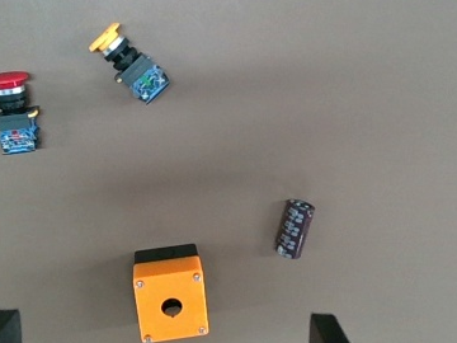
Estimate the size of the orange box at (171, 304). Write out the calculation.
True span ≈ 9.9 cm
Edge pixels: (164, 247), (176, 339)
Apparent span = √((176 − 164)² + (339 − 247)²) = 93 px
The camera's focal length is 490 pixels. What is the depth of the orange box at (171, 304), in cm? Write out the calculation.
Depth = focal length × true span / apparent span = 490 × 9.9 / 93 = 52.2 cm
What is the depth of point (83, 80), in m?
0.503
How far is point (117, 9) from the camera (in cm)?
48.8
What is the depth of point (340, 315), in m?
0.614
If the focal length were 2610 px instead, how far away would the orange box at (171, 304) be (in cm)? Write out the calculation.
Depth = focal length × true span / apparent span = 2610 × 9.9 / 93 = 277.8 cm
